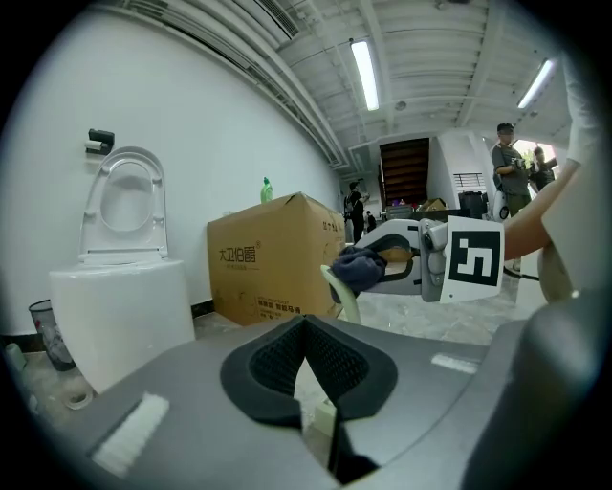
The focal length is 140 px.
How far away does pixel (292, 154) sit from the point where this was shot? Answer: About 191 cm.
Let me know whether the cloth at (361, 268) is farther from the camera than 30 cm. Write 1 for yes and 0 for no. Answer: 0
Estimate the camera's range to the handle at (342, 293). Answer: About 20 cm.
